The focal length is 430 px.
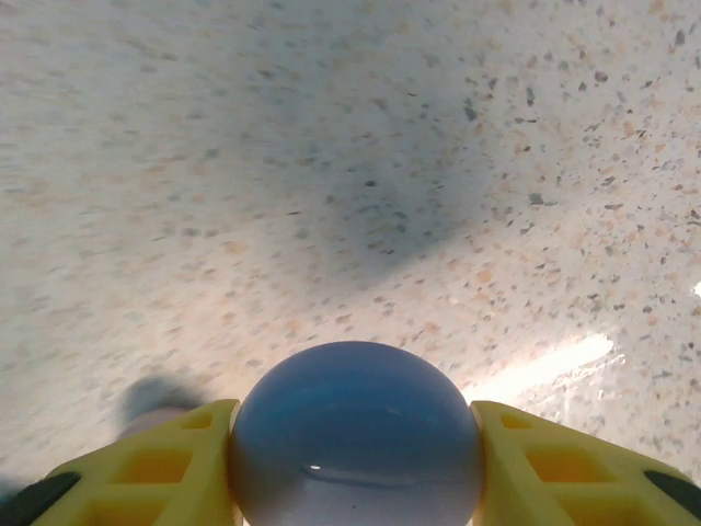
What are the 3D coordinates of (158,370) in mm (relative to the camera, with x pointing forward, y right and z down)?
(167, -76, 40)

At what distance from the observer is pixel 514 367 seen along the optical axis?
0.14 metres

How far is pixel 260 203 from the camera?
140mm

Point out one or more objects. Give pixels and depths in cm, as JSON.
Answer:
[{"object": "round lilac case", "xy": [356, 433], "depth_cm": 7.4}]

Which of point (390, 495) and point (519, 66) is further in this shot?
point (519, 66)

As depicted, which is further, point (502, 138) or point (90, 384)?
point (90, 384)

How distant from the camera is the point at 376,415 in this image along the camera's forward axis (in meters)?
0.07

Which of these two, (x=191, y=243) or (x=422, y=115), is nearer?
(x=422, y=115)

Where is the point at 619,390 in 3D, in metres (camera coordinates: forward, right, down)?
(0.135, 0.085, 0.039)

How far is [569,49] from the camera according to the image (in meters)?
0.11

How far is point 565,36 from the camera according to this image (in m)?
0.11

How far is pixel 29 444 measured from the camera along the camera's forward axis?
19.2 cm

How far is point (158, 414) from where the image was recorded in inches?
6.37

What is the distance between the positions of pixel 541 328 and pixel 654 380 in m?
0.04

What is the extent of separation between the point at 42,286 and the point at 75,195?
42 millimetres

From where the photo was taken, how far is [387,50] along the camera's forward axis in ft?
0.40

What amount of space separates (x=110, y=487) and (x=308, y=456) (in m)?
0.03

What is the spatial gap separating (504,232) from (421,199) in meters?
0.03
